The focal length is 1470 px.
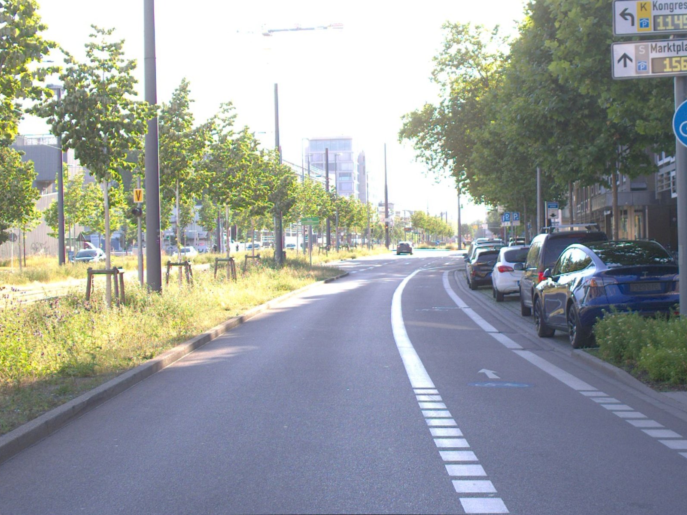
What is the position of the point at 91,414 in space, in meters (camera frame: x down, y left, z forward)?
(1.37, 2.21, 12.91)

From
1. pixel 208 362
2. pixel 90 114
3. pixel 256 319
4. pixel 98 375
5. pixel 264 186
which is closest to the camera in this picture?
pixel 98 375

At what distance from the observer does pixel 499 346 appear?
23332 millimetres

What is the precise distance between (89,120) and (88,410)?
49.4ft

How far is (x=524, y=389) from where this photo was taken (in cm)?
1577

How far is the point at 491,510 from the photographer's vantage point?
27.2 feet

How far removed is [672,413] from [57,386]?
6.07 m

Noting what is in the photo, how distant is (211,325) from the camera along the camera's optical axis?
2576cm

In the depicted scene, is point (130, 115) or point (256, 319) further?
point (256, 319)

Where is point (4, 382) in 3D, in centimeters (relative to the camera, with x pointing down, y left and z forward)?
(126, 344, 1494)

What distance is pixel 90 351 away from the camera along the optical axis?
18.7 meters

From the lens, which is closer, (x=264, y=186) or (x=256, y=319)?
(x=256, y=319)

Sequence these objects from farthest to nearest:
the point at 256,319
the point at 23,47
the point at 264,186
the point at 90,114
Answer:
the point at 264,186 → the point at 256,319 → the point at 90,114 → the point at 23,47

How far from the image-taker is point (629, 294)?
21786 mm

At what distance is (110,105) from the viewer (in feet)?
87.3

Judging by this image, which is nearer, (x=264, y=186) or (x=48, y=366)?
(x=48, y=366)

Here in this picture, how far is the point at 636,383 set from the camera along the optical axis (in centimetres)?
1688

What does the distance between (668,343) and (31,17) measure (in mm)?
8549

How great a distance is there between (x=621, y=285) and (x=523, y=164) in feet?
118

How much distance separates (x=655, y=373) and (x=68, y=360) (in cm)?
688

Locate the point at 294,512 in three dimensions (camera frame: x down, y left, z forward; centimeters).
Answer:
(142, 28, 826)

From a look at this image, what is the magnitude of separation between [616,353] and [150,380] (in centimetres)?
659

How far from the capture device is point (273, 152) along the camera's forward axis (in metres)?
59.4
